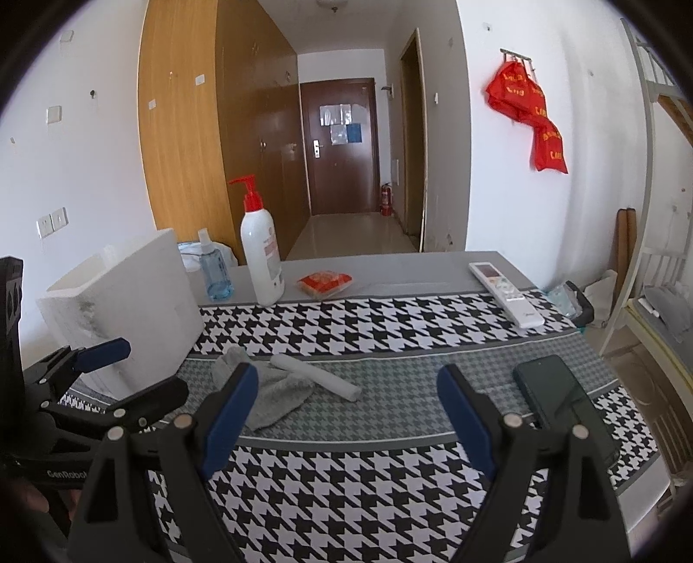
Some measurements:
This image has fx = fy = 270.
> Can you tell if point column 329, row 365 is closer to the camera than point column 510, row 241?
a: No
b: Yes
b: Yes
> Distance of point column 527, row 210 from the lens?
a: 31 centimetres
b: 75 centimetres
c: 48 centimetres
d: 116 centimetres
d: 116 centimetres
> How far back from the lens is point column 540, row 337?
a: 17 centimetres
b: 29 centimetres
b: 29 centimetres
